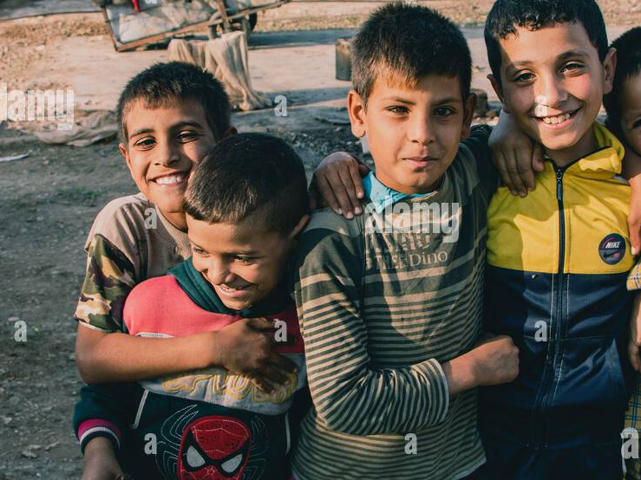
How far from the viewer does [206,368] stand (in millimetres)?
1743

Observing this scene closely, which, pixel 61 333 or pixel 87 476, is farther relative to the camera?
pixel 61 333

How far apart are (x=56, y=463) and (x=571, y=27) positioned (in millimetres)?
2585

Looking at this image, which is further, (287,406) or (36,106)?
(36,106)

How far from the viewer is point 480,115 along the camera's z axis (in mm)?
7266

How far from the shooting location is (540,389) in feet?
6.02

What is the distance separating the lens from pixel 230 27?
1196 centimetres

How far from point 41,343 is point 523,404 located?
306 cm

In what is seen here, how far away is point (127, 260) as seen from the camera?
1.91 meters

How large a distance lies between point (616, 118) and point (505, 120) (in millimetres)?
264

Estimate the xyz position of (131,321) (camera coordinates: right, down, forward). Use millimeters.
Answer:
(-386, 168, 1813)

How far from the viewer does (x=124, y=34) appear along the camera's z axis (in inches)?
463

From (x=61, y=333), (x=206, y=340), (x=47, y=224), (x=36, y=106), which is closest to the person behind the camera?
(x=206, y=340)

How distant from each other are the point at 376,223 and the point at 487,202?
318 mm

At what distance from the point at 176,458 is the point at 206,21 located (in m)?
10.9

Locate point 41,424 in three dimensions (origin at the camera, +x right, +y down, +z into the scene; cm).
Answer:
(-115, 76, 367)

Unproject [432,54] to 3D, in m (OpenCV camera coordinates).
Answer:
(0.23, -0.38, 1.73)

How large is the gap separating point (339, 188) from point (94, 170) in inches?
217

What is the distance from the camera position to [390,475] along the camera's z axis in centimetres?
178

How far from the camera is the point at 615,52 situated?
191 centimetres

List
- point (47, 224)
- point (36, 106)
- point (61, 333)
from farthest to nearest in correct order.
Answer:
point (36, 106), point (47, 224), point (61, 333)

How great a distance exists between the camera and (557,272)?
181 cm
